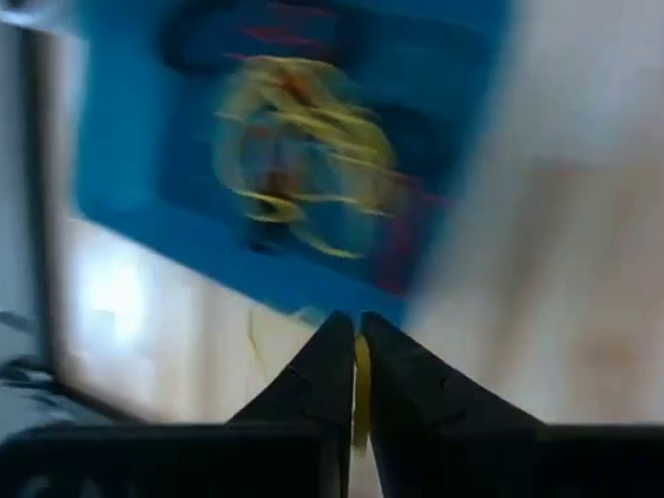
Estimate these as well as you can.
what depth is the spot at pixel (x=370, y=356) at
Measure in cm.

8.8cm

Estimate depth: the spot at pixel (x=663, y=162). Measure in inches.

9.3in

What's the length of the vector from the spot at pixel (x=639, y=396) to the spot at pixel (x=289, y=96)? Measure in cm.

28.1cm

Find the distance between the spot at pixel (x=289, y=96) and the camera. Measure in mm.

306mm

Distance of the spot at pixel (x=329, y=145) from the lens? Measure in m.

0.301m

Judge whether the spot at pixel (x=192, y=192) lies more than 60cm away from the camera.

no

